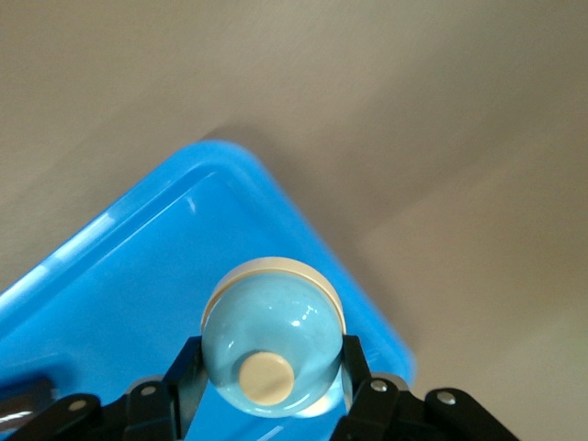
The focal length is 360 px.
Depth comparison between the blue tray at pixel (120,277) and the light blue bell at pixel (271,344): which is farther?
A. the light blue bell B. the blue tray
B
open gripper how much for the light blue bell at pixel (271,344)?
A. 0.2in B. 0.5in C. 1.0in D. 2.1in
D
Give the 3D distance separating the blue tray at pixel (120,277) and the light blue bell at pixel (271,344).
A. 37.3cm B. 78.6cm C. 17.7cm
C
